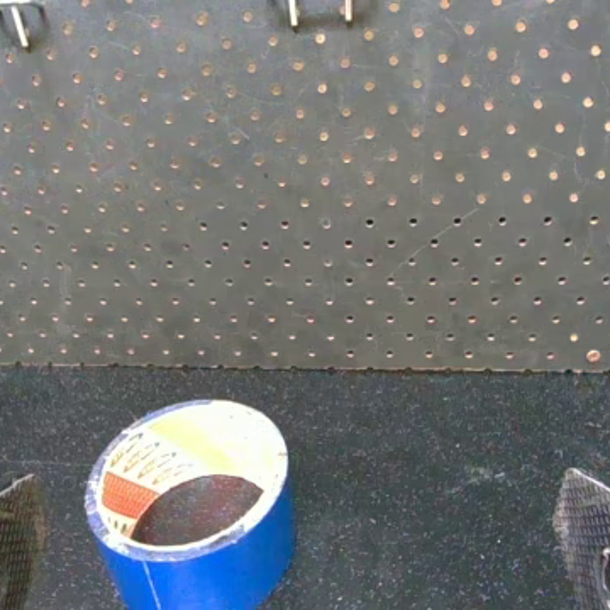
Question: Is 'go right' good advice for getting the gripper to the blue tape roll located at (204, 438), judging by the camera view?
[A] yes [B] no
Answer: [B] no

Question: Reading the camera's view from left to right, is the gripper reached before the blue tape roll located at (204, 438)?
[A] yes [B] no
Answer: [B] no

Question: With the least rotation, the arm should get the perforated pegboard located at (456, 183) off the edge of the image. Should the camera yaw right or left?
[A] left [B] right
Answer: [A] left

